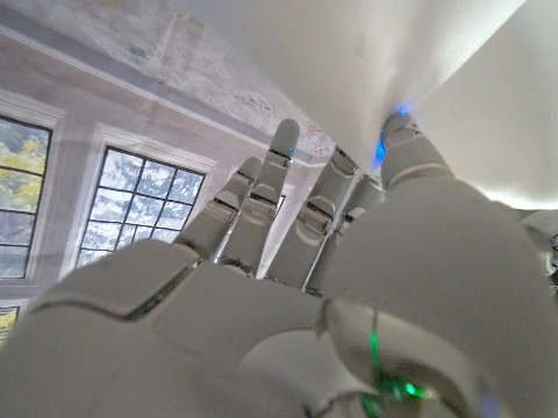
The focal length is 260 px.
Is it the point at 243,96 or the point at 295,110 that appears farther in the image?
the point at 295,110

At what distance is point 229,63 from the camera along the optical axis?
48.2 centimetres

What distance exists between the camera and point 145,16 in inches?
15.52

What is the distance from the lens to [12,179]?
400 mm

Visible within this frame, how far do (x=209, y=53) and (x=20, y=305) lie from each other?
0.559 meters

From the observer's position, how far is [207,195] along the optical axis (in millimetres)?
574

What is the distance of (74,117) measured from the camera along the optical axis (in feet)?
1.315

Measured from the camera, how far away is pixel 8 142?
37.7cm

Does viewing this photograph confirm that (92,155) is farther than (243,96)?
No

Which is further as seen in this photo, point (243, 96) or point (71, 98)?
point (243, 96)

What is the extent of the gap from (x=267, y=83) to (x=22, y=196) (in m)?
0.447

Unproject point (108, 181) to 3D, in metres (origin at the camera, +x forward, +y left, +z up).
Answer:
(0.465, 0.292, 0.043)

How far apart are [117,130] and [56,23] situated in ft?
0.436

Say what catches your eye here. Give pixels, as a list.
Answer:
- cloth (474, 80)

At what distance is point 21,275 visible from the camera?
0.482 m

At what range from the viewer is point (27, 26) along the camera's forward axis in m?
0.339

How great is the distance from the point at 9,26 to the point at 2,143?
138 millimetres

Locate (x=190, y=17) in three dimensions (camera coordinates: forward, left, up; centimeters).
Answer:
(42.4, 13.8, 27.7)
